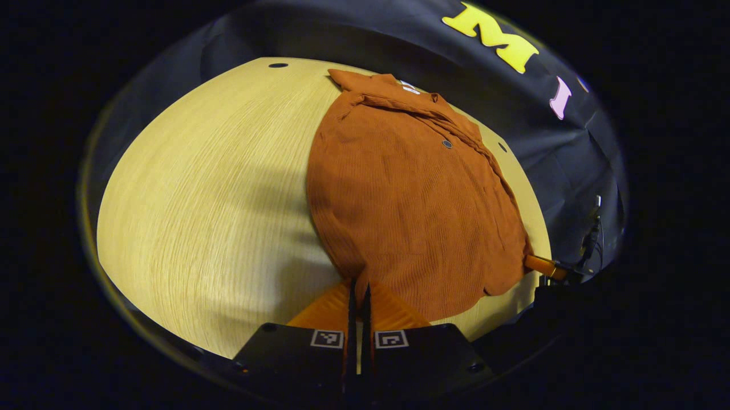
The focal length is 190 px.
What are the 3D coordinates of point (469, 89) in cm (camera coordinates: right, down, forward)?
(35.3, -45.4, 40.1)

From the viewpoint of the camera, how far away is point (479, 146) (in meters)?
0.34

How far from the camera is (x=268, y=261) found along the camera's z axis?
0.416 feet

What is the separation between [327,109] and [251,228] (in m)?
0.22

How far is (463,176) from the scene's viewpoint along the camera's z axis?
0.26 m

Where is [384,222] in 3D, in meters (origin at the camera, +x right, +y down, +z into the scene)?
(0.020, 0.015, 0.174)

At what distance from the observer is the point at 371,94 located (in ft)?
0.89

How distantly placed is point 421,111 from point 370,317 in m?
0.38

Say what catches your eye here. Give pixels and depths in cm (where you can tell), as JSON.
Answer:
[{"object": "rust-orange ribbed button-front garment", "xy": [410, 200], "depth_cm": 19.7}, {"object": "small white label", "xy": [408, 87], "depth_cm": 40.7}, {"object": "pale wood-grain table", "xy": [200, 216]}]

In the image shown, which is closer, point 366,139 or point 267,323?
point 267,323

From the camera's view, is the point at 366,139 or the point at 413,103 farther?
the point at 413,103

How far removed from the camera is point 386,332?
0.07 m

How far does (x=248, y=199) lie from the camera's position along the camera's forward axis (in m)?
0.14

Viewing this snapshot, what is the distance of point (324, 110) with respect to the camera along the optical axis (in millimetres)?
235

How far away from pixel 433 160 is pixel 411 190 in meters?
0.09

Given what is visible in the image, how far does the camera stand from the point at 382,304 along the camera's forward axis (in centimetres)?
10.1

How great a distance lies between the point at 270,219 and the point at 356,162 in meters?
0.12

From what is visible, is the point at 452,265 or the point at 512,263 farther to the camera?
the point at 512,263
